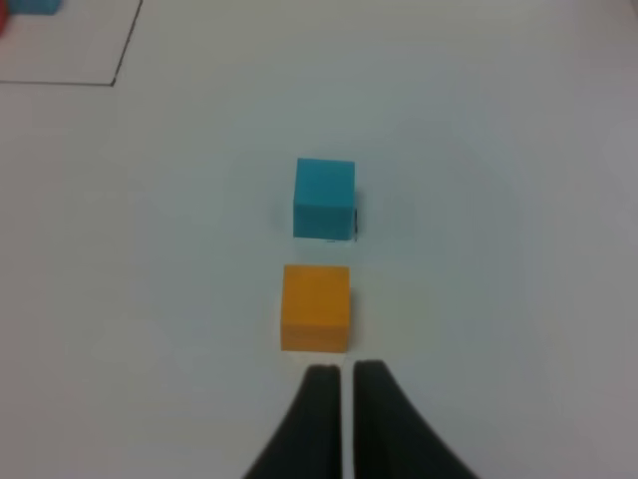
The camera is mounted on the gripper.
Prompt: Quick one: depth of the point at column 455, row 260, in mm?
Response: About 425 millimetres.

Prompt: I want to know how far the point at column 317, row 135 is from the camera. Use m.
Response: About 0.49 metres.

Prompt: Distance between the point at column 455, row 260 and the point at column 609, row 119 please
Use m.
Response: About 0.21 metres.

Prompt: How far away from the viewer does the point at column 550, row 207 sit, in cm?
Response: About 46 centimetres.

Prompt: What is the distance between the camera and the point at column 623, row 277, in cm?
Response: About 42 centimetres.

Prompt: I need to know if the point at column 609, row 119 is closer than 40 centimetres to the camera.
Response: No.

